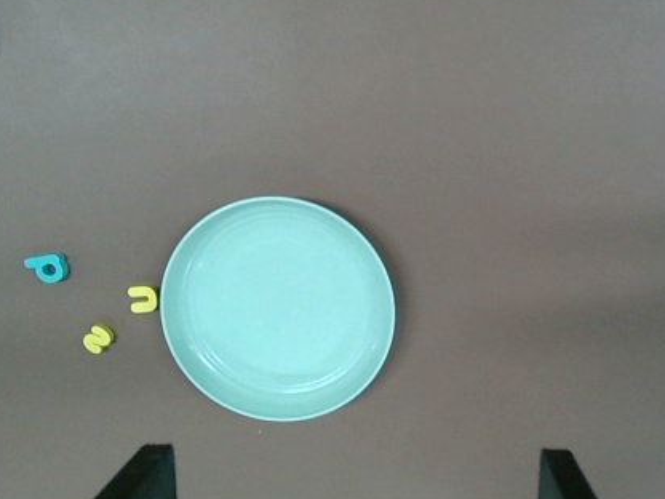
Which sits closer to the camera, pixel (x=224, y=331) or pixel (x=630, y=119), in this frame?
Pixel (x=630, y=119).

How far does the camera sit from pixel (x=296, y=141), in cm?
52 centimeters.

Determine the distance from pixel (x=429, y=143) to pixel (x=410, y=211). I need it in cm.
6 centimeters.

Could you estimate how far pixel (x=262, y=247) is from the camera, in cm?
54 centimeters.

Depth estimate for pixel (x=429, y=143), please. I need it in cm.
51 centimeters.

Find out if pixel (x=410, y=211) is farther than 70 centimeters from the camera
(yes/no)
No.

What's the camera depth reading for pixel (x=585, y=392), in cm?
54 centimeters.

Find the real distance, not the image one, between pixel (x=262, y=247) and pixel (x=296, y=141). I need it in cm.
9 centimeters.

